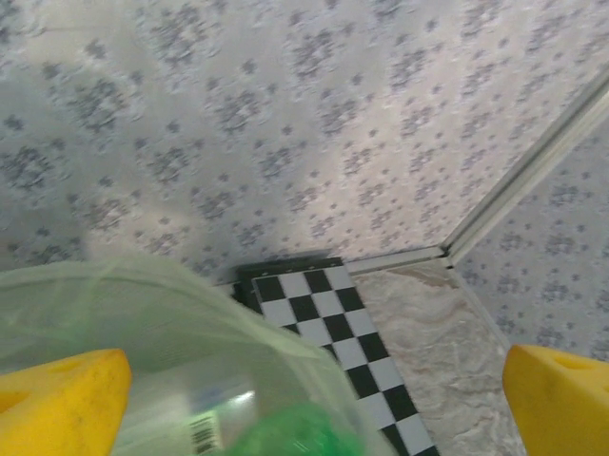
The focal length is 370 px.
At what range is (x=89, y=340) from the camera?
245 mm

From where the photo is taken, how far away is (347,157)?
46.8cm

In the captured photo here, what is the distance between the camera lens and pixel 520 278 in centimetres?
71.4

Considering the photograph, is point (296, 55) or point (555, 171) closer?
point (296, 55)

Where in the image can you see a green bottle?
[296, 432]

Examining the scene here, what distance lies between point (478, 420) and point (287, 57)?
56.4 centimetres

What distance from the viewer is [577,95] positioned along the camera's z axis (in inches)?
22.32

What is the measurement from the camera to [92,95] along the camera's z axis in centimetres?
28.7

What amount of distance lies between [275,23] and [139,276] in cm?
22.2

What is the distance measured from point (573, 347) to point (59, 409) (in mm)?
784

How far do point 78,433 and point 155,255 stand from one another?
16.46 inches

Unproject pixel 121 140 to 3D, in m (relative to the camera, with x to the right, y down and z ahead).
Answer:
(-0.165, -0.078, 0.326)

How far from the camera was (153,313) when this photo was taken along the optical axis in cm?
24.6

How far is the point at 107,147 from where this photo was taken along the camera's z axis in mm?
326

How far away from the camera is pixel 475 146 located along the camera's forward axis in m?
0.568

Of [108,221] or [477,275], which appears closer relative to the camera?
[108,221]

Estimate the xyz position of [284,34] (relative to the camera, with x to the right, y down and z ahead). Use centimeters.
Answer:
(-2.0, -16.2, 31.0)

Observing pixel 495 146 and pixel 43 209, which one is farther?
pixel 495 146
